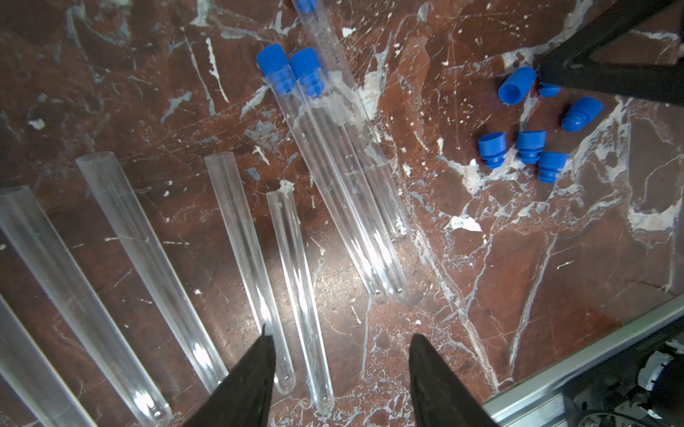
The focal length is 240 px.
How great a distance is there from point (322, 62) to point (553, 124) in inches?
7.00

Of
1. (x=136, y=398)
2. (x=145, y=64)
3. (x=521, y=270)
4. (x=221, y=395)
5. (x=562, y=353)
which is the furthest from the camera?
(x=562, y=353)

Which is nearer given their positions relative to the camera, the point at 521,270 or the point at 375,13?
the point at 375,13

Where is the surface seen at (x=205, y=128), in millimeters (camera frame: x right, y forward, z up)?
(-77, 137, 45)

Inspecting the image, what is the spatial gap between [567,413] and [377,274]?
9.50 inches

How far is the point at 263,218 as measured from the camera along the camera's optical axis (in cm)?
15.0

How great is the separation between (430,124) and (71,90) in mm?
203

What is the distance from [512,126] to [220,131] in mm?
199

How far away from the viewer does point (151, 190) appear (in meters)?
0.136

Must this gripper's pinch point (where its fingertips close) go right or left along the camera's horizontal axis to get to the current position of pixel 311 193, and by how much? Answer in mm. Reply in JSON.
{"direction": "left", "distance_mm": 19}

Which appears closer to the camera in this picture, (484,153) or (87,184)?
(87,184)

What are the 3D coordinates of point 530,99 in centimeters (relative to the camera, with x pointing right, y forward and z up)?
(13.9, 17.5, 7.8)

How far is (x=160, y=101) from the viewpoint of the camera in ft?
0.430

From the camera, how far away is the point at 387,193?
0.529 ft

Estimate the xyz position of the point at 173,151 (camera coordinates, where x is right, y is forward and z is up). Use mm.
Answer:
(-95, 135, 32)

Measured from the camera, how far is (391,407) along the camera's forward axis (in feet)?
0.624

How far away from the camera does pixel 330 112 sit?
0.147 m

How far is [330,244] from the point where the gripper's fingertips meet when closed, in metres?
0.073

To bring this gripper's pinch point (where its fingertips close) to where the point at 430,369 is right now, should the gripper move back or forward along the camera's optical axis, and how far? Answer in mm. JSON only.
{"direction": "back", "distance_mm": 22}

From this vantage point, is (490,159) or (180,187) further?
(490,159)

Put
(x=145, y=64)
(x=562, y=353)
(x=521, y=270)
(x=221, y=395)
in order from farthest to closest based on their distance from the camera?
(x=562, y=353) → (x=521, y=270) → (x=145, y=64) → (x=221, y=395)

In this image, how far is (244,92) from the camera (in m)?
0.138

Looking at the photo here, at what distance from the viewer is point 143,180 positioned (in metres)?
0.135

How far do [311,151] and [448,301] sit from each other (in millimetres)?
148

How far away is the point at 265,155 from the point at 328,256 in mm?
72

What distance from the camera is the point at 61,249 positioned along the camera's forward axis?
0.431 ft

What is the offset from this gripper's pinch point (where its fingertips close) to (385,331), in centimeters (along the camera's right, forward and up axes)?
(3.4, 8.4, -3.3)
